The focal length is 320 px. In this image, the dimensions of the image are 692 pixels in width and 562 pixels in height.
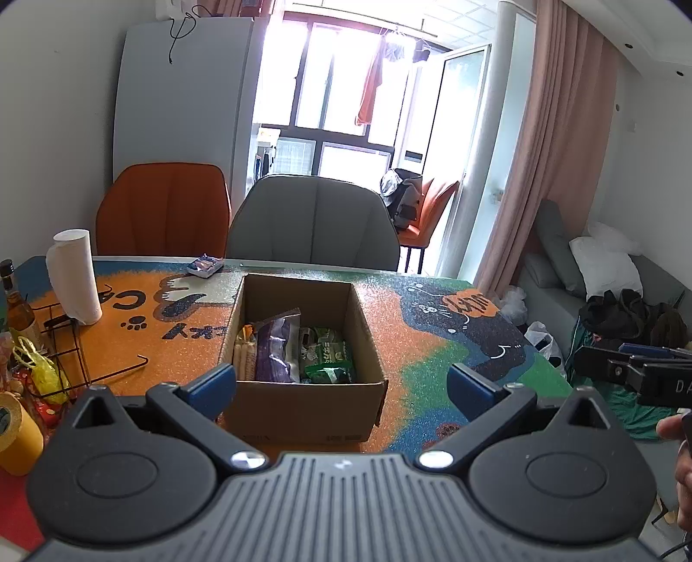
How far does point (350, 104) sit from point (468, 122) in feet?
4.952

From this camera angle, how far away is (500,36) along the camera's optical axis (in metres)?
1.437

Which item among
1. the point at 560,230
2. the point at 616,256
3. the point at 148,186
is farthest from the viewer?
the point at 560,230

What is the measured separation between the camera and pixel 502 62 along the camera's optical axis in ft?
4.960

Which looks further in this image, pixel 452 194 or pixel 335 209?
pixel 452 194

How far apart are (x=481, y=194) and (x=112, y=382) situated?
2.176 meters

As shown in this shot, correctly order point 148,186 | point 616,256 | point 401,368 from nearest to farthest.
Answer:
point 401,368 → point 148,186 → point 616,256

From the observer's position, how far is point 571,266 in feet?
5.834

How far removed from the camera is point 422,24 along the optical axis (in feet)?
7.022

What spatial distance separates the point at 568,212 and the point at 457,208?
96.4 cm

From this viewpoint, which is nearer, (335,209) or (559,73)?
(335,209)

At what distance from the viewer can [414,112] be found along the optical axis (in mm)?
2934

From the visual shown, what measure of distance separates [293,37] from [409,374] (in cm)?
343.5

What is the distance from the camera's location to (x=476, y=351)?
21.23 inches

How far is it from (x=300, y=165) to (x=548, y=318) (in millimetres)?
2734

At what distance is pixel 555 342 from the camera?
161.3 centimetres

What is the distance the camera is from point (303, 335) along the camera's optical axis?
17.69 inches

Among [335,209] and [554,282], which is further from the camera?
[554,282]

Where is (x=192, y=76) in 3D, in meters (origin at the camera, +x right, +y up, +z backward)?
(-0.498, 0.709, -0.811)

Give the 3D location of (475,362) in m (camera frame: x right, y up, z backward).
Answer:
(0.227, -0.122, -0.509)

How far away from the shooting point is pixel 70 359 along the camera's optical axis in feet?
1.061

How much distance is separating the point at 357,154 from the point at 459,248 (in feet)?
5.735

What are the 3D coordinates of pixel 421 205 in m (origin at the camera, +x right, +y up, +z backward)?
(0.545, 0.595, -2.151)
